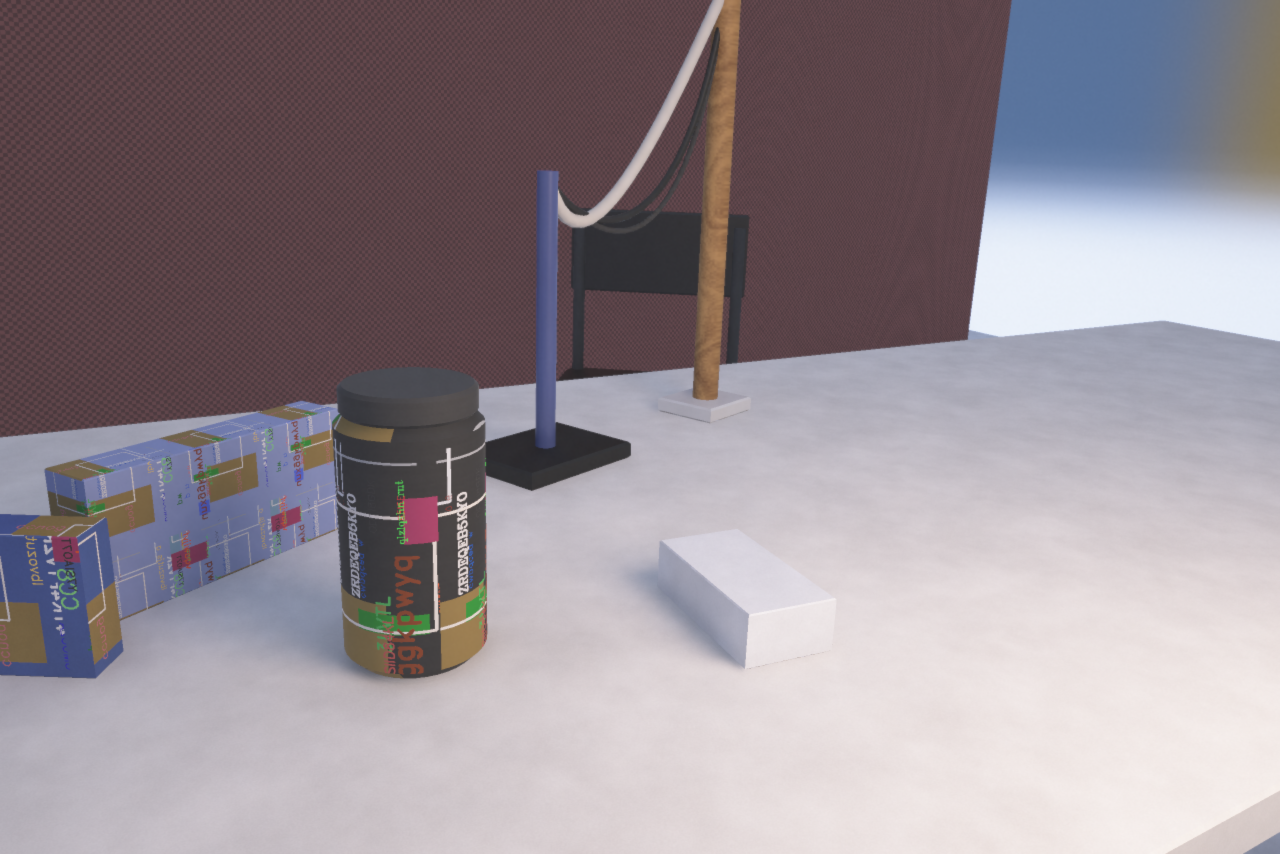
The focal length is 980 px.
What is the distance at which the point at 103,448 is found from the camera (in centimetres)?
83.8

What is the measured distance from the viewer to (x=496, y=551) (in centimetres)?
65.9

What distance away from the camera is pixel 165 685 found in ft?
1.603

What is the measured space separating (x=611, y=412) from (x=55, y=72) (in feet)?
7.273

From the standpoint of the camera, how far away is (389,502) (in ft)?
1.540

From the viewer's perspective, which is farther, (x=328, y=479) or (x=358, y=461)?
(x=328, y=479)

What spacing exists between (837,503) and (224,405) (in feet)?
8.386

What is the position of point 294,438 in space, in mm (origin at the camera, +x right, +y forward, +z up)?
(-224, 637, -7)

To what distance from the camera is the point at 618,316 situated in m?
3.771

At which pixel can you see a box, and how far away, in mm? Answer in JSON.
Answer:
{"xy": [205, 499], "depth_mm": 585}

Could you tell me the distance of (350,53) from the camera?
2900 mm

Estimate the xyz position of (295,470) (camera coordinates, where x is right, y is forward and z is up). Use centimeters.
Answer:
(-22.5, 64.2, -2.8)

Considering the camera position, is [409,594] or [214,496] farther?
[214,496]

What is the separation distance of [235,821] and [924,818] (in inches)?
11.09

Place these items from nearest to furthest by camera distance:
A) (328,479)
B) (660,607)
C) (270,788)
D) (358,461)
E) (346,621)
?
(270,788) < (358,461) < (346,621) < (660,607) < (328,479)

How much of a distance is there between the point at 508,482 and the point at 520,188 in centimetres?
273.7

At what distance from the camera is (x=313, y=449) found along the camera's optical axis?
0.653 meters

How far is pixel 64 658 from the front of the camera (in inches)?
19.23
